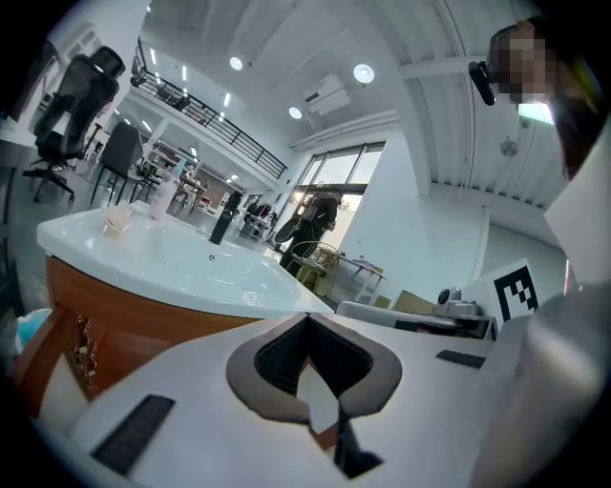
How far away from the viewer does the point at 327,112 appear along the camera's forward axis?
389.3 centimetres

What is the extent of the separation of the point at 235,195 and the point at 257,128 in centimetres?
661.8

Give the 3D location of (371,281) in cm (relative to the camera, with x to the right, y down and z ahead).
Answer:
(91.8, 57.0, 188.6)

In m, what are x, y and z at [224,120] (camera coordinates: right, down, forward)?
(-3.157, -4.690, 4.160)

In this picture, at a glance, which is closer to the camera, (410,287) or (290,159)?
(410,287)

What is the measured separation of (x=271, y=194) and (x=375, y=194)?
14.925 ft

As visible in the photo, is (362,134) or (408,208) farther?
(362,134)

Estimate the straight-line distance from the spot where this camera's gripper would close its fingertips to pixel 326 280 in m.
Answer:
2.376

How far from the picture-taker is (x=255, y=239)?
4.615 metres

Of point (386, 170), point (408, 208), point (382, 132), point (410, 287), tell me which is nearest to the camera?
point (410, 287)

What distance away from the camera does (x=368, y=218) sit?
8.651 ft

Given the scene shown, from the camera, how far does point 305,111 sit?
4.251 m

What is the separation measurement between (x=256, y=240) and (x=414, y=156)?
446.0 cm

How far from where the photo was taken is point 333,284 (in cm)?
235.1

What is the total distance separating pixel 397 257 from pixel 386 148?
9.019 feet

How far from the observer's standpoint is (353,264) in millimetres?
2111

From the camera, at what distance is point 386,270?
2112 millimetres

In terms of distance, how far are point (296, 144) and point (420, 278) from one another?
21.415 feet

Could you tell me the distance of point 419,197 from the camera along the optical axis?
2061mm

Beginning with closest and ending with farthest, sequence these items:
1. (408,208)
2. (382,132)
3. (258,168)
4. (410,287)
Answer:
(410,287) → (408,208) → (382,132) → (258,168)

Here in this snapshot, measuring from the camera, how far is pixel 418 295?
5.431 ft

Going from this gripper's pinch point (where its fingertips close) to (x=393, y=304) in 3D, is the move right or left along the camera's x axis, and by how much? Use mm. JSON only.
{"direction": "right", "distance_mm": 1282}

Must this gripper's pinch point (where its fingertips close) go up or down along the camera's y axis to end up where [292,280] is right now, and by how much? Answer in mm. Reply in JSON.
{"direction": "down", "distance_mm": 85}

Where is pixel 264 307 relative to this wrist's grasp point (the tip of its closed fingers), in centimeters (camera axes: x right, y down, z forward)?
(-7.9, 6.0, 11.9)

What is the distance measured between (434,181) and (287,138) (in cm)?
617.0

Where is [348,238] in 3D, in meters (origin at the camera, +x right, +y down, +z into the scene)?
(0.841, -0.049, 2.788)

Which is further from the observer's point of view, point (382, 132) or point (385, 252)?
point (382, 132)
